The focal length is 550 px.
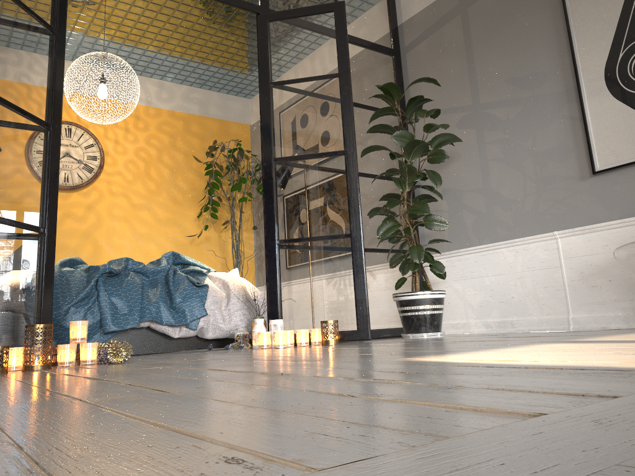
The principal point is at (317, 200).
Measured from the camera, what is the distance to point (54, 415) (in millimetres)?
861

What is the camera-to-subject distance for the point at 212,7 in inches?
195

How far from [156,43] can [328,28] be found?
2.41 metres

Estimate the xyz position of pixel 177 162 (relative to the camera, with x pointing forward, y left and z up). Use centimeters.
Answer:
(620, 159, 43)

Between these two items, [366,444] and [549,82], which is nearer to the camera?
[366,444]

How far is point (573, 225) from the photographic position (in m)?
3.33

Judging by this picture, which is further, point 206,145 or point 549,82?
point 206,145

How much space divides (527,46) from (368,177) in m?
1.43

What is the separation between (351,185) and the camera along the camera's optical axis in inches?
139

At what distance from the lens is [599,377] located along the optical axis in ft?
3.03

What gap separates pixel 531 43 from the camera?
3.68 m

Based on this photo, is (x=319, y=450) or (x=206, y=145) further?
(x=206, y=145)

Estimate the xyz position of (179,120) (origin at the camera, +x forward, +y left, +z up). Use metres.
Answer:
(6.34, 1.59, 0.92)

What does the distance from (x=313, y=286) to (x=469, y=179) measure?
56.6 inches

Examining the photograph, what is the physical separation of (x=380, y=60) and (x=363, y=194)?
4.00 ft

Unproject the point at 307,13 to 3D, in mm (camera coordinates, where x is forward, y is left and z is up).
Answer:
(3859, 68, 1317)

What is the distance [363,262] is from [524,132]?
1.40m

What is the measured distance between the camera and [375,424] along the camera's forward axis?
63cm

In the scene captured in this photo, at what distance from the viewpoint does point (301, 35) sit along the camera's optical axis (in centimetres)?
385

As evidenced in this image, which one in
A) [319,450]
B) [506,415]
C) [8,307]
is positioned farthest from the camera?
[8,307]

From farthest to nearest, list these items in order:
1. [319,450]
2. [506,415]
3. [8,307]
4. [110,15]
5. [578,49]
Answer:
[110,15] → [578,49] → [8,307] → [506,415] → [319,450]

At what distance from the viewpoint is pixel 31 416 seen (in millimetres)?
873

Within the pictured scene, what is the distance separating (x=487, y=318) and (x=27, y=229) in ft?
9.47
